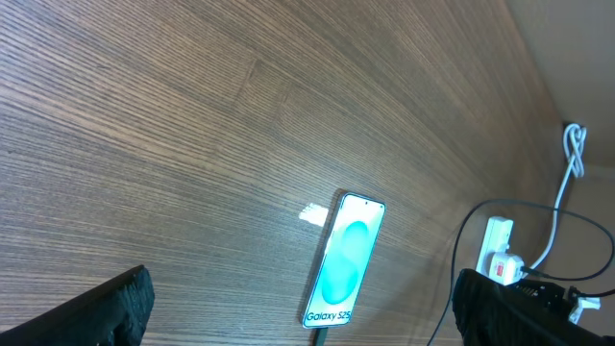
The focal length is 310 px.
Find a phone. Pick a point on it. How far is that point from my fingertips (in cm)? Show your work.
Where the fingertips would meet: at (304, 284), depth: about 9.5 cm
Phone: at (359, 212), depth: about 33.1 cm
Ahead = object depth - fingertip depth = 33.1 - 9.5 = 23.6 cm
Right of the fingertips: about 5.6 cm
Down from the fingertips: about 0.8 cm
Straight-line distance = sqrt(ahead^2 + right^2 + down^2) = sqrt(23.6^2 + 5.6^2 + 0.8^2) = 24.3 cm
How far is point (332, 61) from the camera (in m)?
0.28
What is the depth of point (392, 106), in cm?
34.4
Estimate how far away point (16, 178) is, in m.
0.17
